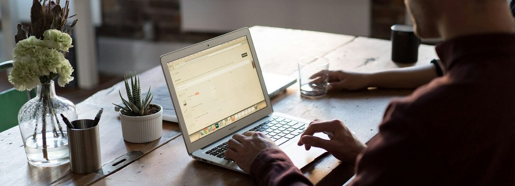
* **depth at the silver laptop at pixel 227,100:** 1.61 m
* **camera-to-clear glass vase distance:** 1.51 m
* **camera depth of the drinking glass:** 1.91 m
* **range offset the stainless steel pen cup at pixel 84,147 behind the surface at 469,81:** 0.28 m
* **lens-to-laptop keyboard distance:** 1.63 m
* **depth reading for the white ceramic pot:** 1.58 m
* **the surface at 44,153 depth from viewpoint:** 1.49 m
